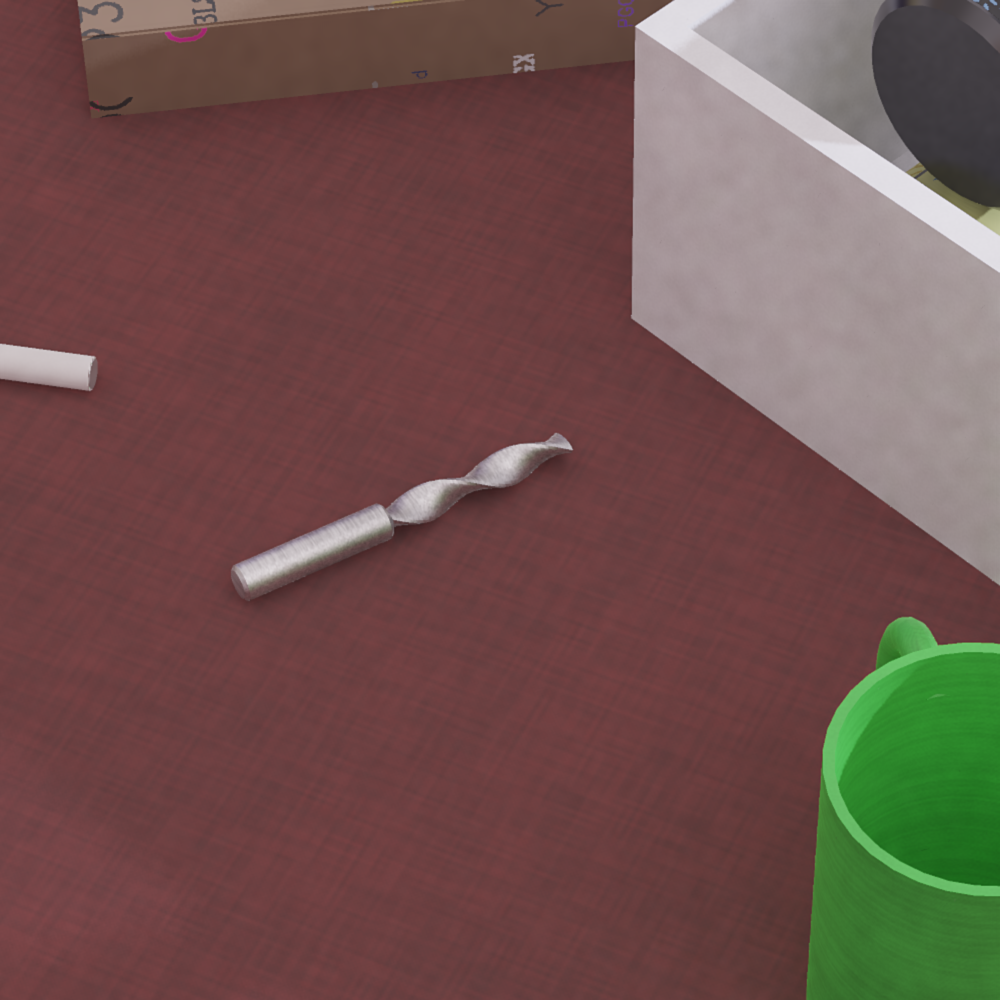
(1) depth of the mug at (x=921, y=813)
A: 111 cm
B: 318 cm
C: 158 cm
D: 224 cm
Solution: A
(2) What's the depth of pixel (x=153, y=901) in this frame?
A: 114 cm
B: 163 cm
Solution: A
(3) Looking at this photo, what's the depth of pixel (x=330, y=249)?
A: 131 cm
B: 33 cm
C: 65 cm
Solution: A
(4) the camera and pixel (x=414, y=19) less than 300 cm apart?
A: Yes
B: No
Solution: A
(5) How far is the mug at (x=921, y=813) located from pixel (x=756, y=221)?
A: 75 cm
B: 148 cm
C: 38 cm
D: 19 cm
Solution: D
(6) Q: distance between pixel (x=931, y=118) and pixel (x=750, y=16)?
A: 7 cm
B: 12 cm
Solution: A
